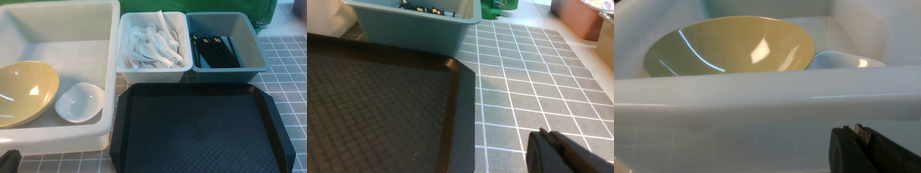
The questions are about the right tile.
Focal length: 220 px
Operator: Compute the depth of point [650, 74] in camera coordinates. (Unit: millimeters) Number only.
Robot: 257
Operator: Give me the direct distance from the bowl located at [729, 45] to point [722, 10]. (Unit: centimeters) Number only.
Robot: 24.7
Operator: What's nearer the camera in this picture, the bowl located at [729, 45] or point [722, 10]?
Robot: bowl located at [729, 45]
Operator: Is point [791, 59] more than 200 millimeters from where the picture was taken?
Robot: Yes
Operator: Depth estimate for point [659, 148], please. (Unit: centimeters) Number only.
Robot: 19.2
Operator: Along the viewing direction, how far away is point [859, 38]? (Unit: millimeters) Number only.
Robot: 453
